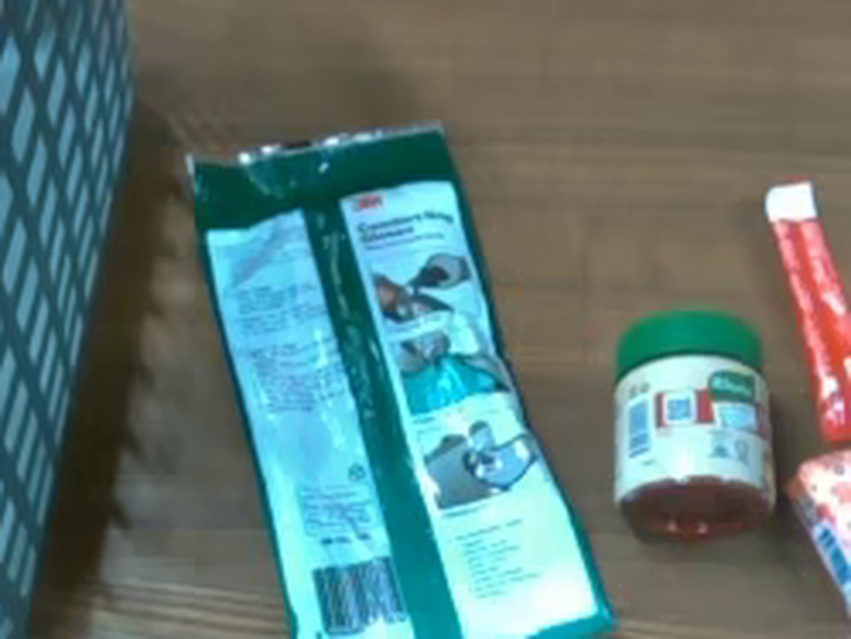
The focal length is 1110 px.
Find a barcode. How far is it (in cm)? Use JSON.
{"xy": [357, 589], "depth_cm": 47.5}
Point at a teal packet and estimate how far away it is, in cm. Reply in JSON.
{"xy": [425, 531], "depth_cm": 48.8}
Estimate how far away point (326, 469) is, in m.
0.502
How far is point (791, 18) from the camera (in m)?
0.657
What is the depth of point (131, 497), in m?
0.509
